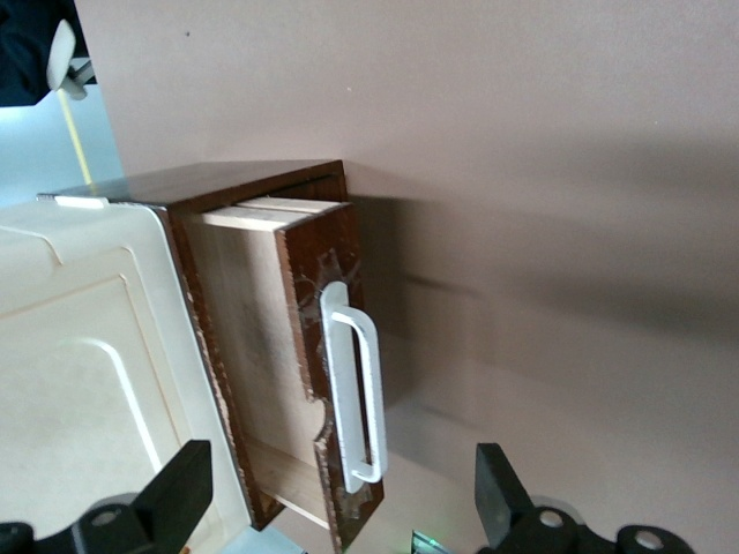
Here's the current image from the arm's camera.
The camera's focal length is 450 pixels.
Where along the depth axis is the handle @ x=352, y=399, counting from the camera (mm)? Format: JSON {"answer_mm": 380}
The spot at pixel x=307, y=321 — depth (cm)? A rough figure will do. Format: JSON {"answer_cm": 33}
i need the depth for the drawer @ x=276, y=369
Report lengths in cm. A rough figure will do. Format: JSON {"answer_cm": 44}
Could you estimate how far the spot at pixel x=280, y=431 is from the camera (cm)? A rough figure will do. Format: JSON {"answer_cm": 48}
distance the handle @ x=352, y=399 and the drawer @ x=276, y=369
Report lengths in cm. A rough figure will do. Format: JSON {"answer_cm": 10}
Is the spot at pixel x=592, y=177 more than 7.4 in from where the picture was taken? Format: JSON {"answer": true}
